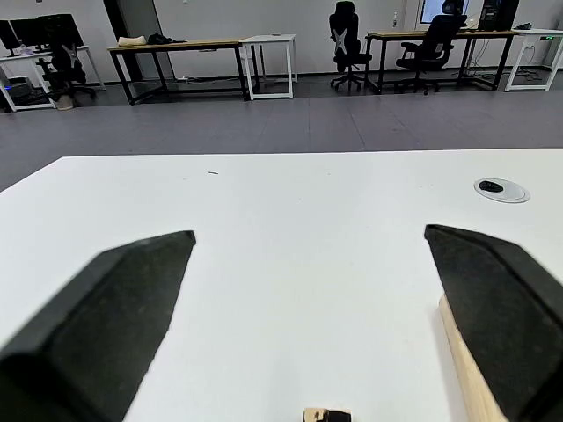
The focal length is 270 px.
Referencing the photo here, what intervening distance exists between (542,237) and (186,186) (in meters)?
0.47

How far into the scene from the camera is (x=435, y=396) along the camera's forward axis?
0.17m

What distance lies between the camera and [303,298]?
0.24m

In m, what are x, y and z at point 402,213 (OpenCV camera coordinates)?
(0.138, -0.015, 0.346)

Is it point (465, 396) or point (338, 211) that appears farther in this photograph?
point (338, 211)

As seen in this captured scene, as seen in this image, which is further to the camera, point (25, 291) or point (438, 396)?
point (25, 291)

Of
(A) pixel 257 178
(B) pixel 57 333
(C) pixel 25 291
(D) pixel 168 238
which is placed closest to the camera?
(B) pixel 57 333

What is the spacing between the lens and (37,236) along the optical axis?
1.103 ft

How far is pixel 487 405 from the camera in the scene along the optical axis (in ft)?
0.49

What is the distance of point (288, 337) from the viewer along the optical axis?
213mm

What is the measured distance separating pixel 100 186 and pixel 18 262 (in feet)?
0.57

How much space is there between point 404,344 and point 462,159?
0.37 m

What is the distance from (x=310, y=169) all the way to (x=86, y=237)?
0.33 meters

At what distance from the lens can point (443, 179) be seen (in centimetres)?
40.3

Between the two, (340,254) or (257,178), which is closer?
(340,254)

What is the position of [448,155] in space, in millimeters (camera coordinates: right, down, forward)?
(262, -120, 462)

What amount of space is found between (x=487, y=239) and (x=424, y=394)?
155mm

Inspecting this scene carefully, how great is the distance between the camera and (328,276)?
263mm

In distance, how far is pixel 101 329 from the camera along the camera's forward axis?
53 millimetres

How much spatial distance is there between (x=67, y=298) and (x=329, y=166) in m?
0.43

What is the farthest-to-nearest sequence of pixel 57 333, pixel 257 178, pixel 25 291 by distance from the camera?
pixel 257 178 → pixel 25 291 → pixel 57 333

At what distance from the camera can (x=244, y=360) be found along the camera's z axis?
7.86 inches

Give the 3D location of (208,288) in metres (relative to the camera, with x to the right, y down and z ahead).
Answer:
(-0.083, 0.061, 0.254)
